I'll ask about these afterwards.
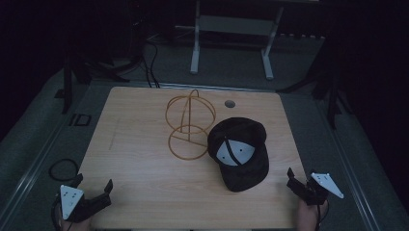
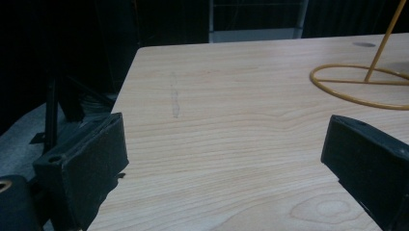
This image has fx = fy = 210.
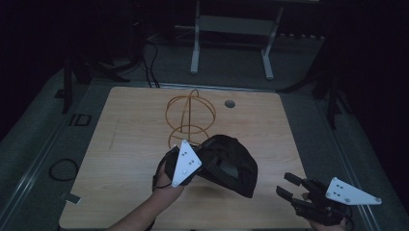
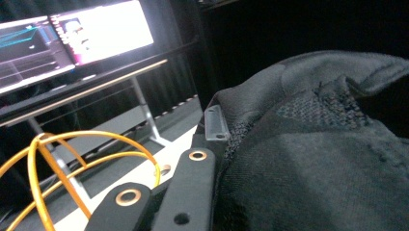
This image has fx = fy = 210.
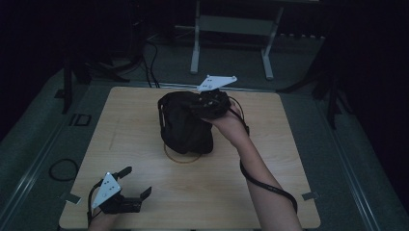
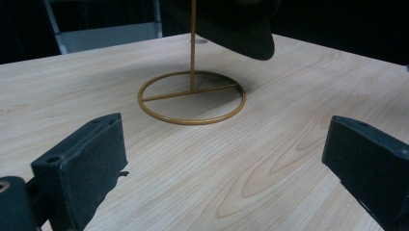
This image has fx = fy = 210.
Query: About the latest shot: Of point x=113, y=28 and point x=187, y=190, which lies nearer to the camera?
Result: point x=187, y=190
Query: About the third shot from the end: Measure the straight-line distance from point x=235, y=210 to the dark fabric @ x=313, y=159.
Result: 3.4 cm
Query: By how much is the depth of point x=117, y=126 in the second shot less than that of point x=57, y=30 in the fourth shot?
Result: 129.6 cm
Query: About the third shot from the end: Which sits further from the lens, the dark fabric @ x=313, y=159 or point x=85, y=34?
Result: point x=85, y=34
